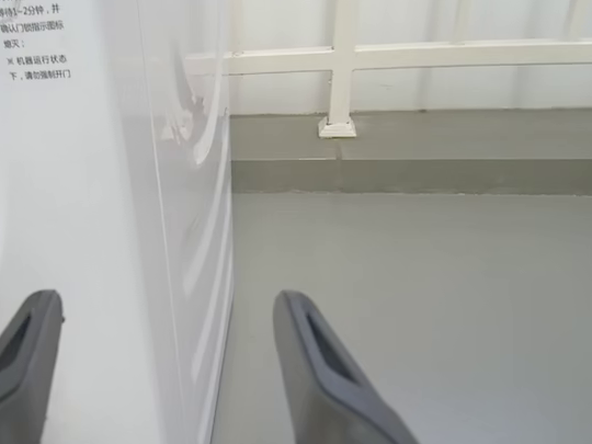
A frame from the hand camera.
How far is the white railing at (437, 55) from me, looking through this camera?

The estimated depth of the white railing at (437, 55) from the camera is 119.1 cm.

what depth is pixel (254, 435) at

Pixel (254, 435) lies at roughly 62.0 cm from the camera.

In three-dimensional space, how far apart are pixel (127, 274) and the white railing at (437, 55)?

The distance separating pixel (127, 274) and the white railing at (437, 55) is roughly 103.8 cm.

